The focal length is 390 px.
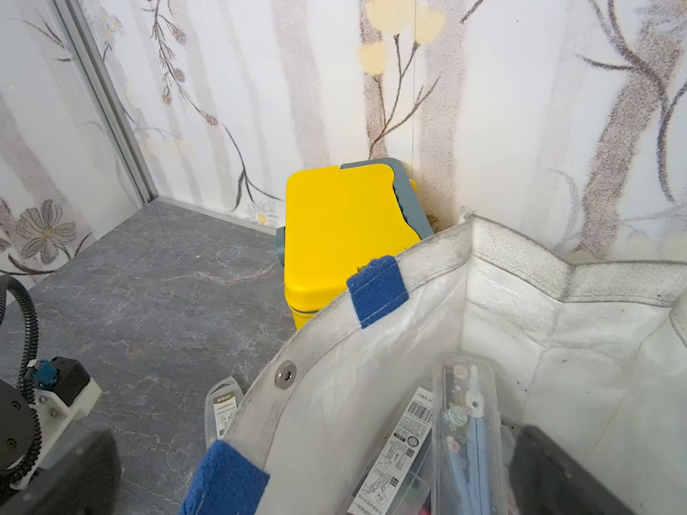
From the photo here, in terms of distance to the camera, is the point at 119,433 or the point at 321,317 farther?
the point at 119,433

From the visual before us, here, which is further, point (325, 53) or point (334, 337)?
point (325, 53)

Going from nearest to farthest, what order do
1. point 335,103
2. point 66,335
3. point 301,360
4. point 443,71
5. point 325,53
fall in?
1. point 301,360
2. point 443,71
3. point 325,53
4. point 335,103
5. point 66,335

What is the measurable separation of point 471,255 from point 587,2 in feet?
0.840

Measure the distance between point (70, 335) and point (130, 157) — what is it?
38.7 centimetres

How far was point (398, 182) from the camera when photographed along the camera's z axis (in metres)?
0.498

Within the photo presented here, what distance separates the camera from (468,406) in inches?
12.29

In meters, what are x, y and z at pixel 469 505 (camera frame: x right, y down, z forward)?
(0.080, 0.149, 0.275)

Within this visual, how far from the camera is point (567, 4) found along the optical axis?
36.8cm

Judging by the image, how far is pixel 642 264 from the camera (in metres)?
0.239

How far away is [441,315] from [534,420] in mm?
122

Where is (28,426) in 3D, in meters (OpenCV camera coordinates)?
(-0.204, 0.102, 0.244)

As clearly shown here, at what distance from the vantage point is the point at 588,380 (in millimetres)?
295

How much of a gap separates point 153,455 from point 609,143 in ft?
1.863

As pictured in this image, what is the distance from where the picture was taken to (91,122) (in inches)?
28.03

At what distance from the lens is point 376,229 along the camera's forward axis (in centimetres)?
44.0

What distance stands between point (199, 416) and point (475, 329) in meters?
0.326

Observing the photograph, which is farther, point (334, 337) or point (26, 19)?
point (26, 19)

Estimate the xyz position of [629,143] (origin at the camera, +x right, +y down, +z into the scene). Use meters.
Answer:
(0.277, -0.105, 0.409)

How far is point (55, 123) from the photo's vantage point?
2.161 ft

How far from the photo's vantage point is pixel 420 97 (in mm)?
474

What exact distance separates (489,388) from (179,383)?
37.0 cm

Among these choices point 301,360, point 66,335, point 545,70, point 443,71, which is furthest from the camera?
point 66,335
